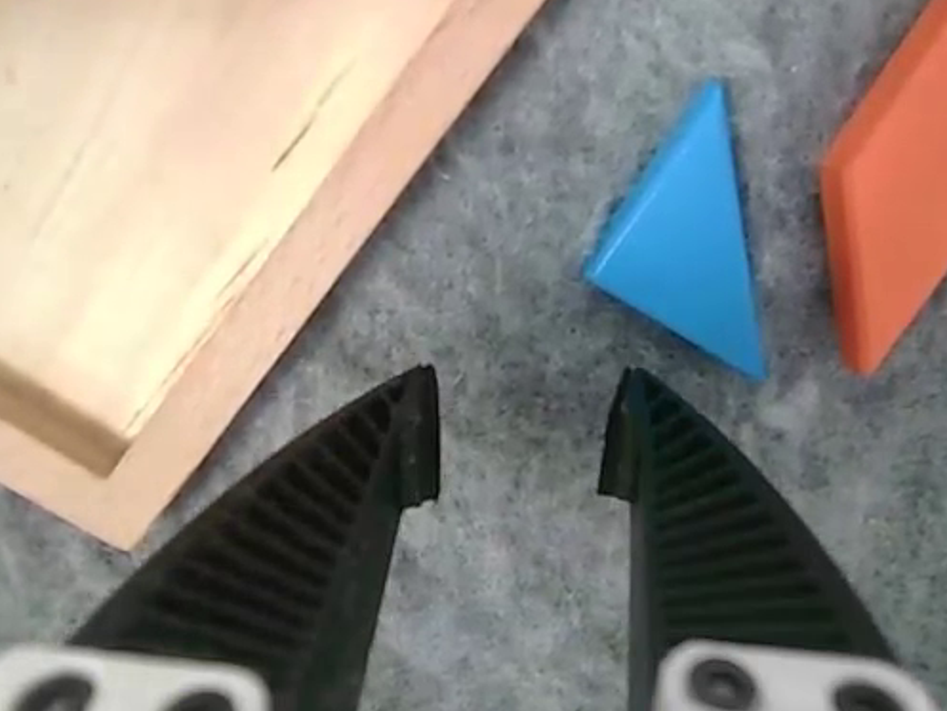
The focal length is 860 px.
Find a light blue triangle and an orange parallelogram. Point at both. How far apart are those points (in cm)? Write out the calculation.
Light blue triangle: at (690, 237), depth: about 12.8 cm
Orange parallelogram: at (944, 128), depth: about 12.5 cm
Gap in the image plane: about 3.9 cm
Depth gap = 12.8 - 12.5 = 0.3 cm
Distance = sqrt(gap in the image plane^2 + depth gap^2) = sqrt(3.9^2 + 0.3^2) = 3.9 cm
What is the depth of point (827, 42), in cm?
13.0
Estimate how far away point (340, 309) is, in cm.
13.6
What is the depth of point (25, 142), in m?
0.125
